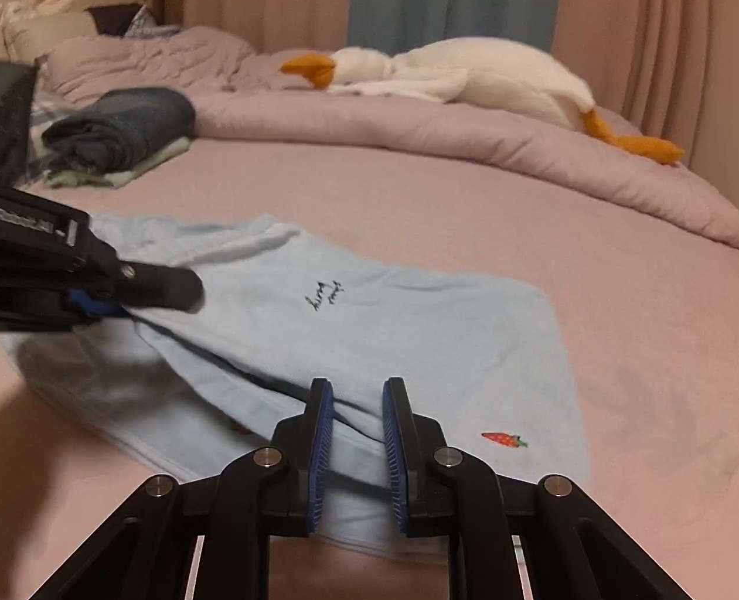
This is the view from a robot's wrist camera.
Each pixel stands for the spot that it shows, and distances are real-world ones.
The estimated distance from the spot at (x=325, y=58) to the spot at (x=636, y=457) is 857 mm.
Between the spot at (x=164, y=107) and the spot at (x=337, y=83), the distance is 396 mm.
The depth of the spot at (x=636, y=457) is 163 mm.
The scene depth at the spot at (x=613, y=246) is 368 mm.
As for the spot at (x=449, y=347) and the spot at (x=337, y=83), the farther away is the spot at (x=337, y=83).
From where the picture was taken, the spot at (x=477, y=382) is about 193 mm away.
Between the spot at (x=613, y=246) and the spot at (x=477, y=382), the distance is 317 mm.
